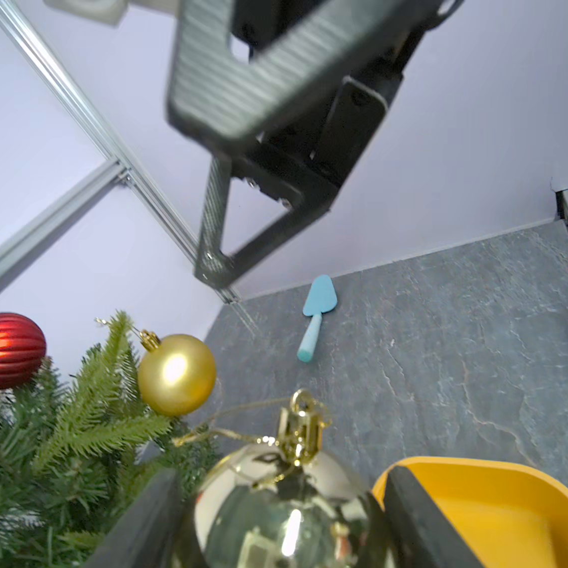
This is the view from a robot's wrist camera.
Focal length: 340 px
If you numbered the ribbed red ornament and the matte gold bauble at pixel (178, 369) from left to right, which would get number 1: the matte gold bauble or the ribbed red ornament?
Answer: the ribbed red ornament
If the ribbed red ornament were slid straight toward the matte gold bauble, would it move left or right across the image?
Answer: right
